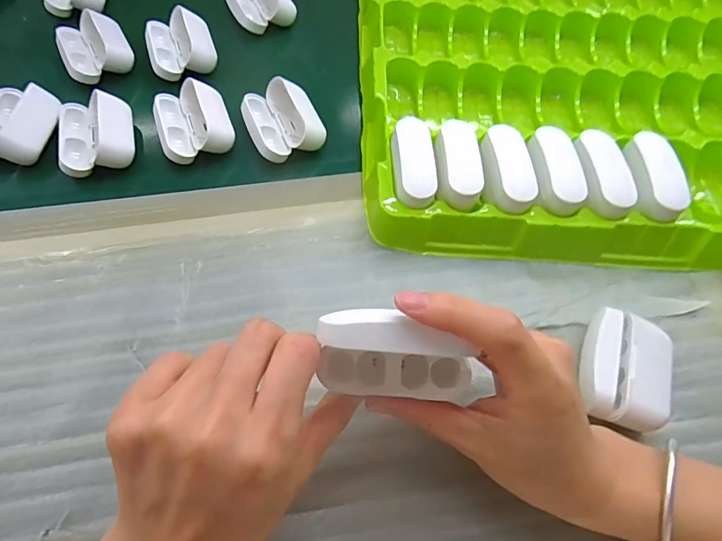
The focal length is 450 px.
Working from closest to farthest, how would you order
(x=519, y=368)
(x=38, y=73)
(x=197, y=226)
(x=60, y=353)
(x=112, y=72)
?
1. (x=519, y=368)
2. (x=60, y=353)
3. (x=197, y=226)
4. (x=112, y=72)
5. (x=38, y=73)

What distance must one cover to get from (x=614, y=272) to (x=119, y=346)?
31.8 cm

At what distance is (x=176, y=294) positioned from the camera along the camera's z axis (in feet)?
0.90

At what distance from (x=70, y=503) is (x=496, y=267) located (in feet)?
0.92

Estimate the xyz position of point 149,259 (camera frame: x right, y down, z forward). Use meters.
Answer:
(-0.138, -0.007, 0.281)

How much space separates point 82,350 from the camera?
0.25 m

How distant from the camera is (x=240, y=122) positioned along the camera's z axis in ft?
1.12

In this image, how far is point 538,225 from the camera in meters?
0.29

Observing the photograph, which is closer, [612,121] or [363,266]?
[363,266]

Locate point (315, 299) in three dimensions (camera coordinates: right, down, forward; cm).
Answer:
(-2.9, 1.8, 27.9)

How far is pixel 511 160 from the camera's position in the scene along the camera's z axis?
0.30 m

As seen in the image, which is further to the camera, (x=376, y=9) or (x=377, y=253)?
(x=376, y=9)

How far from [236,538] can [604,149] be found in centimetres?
30.9

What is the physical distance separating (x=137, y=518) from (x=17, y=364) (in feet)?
0.48

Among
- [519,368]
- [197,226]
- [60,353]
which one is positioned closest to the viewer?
[519,368]

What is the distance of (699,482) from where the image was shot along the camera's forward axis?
229 millimetres

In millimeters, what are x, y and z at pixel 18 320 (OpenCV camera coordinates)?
(-207, 30, 251)

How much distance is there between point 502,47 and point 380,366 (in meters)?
0.35

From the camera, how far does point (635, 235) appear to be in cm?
30.6

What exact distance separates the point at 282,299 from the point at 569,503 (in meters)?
0.18

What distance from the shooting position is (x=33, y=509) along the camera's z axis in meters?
0.21

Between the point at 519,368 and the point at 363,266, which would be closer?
the point at 519,368

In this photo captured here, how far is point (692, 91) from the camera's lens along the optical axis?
1.275 ft
